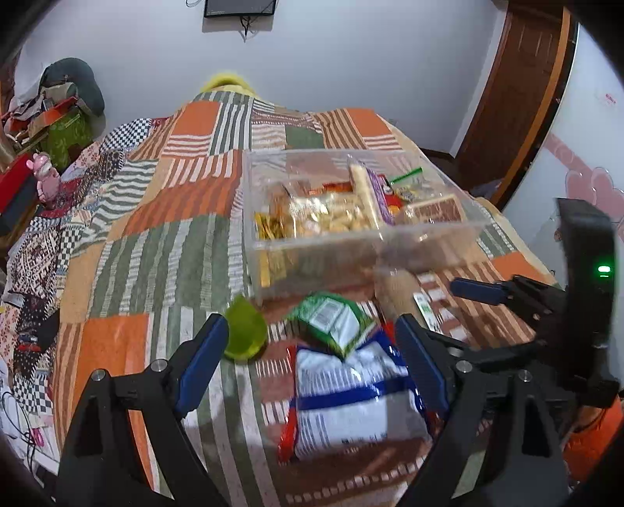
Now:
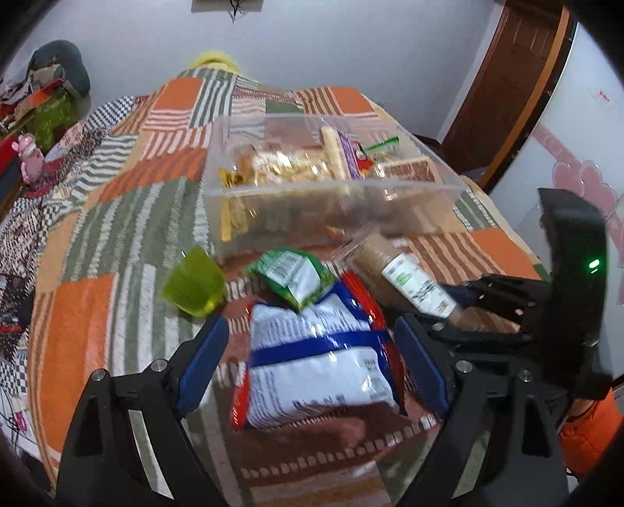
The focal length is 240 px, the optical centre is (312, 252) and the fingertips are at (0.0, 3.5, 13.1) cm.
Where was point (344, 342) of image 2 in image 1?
[388, 389]
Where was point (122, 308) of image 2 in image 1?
[161, 350]
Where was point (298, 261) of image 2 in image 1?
[339, 309]
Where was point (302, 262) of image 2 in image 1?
[343, 309]
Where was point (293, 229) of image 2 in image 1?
[327, 272]
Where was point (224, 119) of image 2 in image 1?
[248, 154]
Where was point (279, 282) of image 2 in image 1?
[322, 329]
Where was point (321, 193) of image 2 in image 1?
[357, 240]
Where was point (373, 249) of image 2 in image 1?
[403, 288]
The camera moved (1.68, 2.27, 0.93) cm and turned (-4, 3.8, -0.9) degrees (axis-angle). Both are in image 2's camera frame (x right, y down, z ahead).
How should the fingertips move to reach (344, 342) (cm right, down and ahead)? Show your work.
Same point in image 1: (388, 389)
Lens distortion: too large to triangulate
Estimated depth: about 10.7 cm
Right of the camera: about 1.5 cm
Down from the camera: about 4.3 cm
Offset = (right, down, depth) - fingertips = (1.5, 4.3, 10.7) - (0.0, 3.5, 13.1) = (1.5, 0.8, -2.4) cm
Is that point where the fingertips would close? yes
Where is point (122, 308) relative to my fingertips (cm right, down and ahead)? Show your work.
Same point in image 1: (161, 350)
Lens distortion: too large to triangulate
Estimated depth: about 14.7 cm
Right of the camera: about -15.6 cm
Down from the camera: about 4.6 cm
Offset = (right, down, depth) - fingertips = (-15.6, 4.6, 14.7) - (0.0, 3.5, 13.1) = (-15.6, 1.1, 1.6) cm
Is that point where the fingertips would close? no
